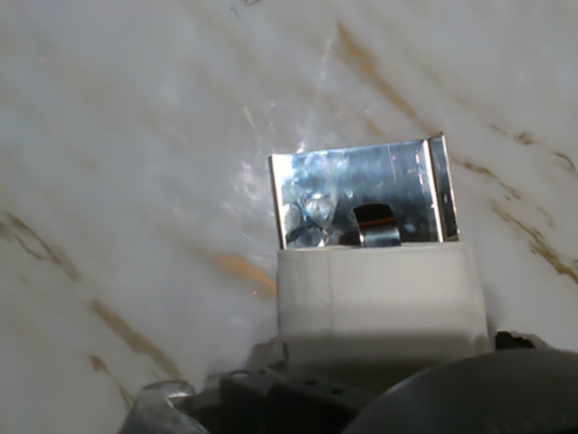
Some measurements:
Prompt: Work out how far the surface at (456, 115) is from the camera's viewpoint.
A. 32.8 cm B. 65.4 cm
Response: A

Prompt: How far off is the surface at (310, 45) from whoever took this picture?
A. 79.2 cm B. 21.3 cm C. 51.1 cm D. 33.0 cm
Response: D

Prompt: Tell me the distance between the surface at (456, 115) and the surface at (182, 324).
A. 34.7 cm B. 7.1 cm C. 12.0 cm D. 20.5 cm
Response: D

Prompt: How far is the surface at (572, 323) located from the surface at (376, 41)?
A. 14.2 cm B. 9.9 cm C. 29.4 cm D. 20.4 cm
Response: D

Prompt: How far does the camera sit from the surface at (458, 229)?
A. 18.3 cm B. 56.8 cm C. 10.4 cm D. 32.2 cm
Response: D

